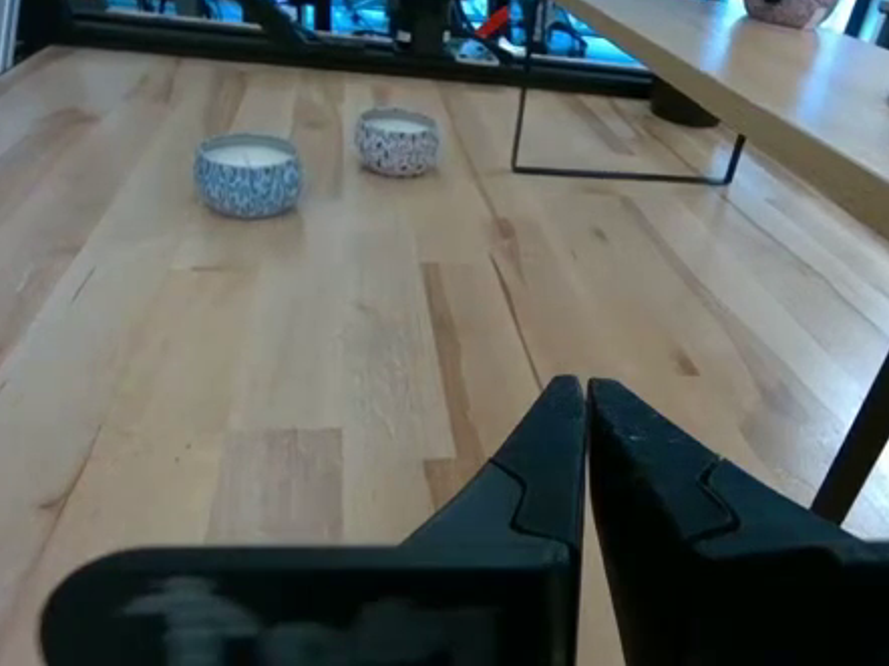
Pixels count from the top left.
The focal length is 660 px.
Operator: Could you tell me the width of the blue-patterned tealight at (x=246, y=163) (mm)? Answer in a sentence.
Robot: The estimated width of the blue-patterned tealight at (x=246, y=163) is 57 mm.
Operator: Find the distance between the blue-patterned tealight at (x=246, y=163) and the camera. Report lengths in mm. Answer in a sentence.
Robot: The blue-patterned tealight at (x=246, y=163) sits 380 mm from the camera.
